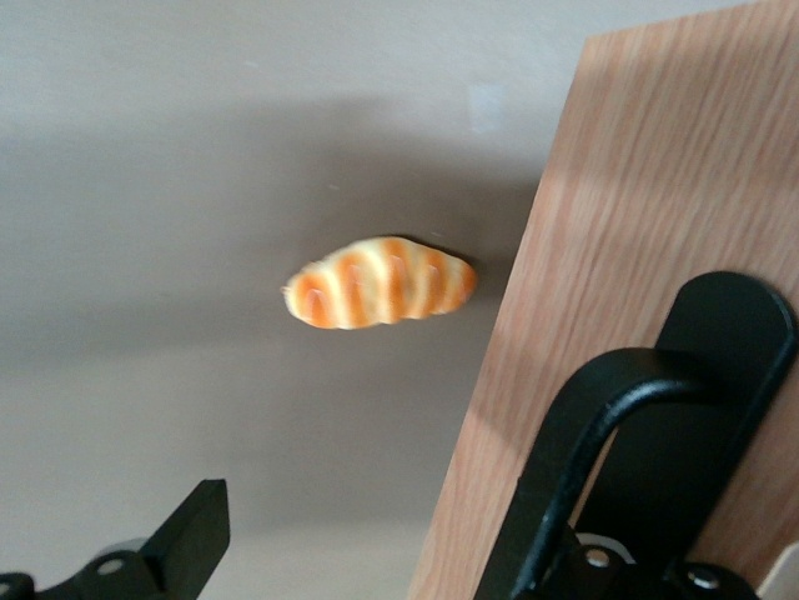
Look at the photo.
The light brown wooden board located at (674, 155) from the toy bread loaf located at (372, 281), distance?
220 millimeters

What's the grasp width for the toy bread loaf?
60 millimeters

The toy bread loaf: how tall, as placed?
37 millimeters

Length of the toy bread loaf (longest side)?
135 millimeters

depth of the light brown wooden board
124 millimeters

